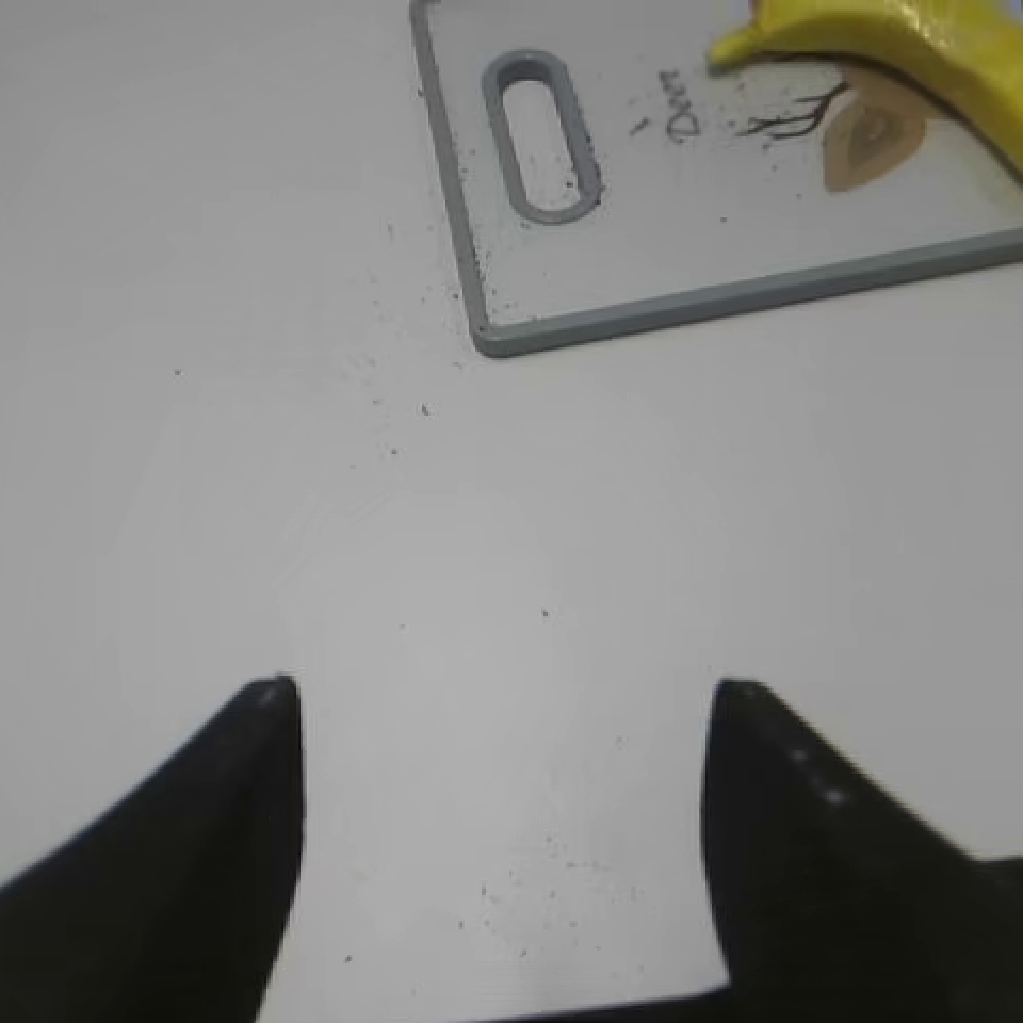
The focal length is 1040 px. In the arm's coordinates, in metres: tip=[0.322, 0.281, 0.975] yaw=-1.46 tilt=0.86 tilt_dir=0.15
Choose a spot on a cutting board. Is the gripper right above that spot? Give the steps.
Cutting board: pixel (689, 299)
Where the gripper would land: (521, 944)
Offset right in the picture: about 0.069 m
Offset up in the picture: about 0.236 m
Picture right, in the arm's axes = (cos(yaw), sin(yaw)) = (cos(-1.46), sin(-1.46)) = (0.111, -0.994)
Picture up, in the arm's axes = (-sin(yaw), cos(yaw)) = (0.994, 0.111)
Move = offset right * picture right + offset up * picture up = 0.069 * (0.111, -0.994) + 0.236 * (0.994, 0.111) = (0.242, -0.042) m
New position = tip + move = (0.322, 0.281) + (0.242, -0.042) = (0.564, 0.239) m
Distance to move = sqrt(0.242^2 + (-0.042)^2) = 0.246 m
Lined up (within 0.02 m)? 0.246 >= 0.02, so no
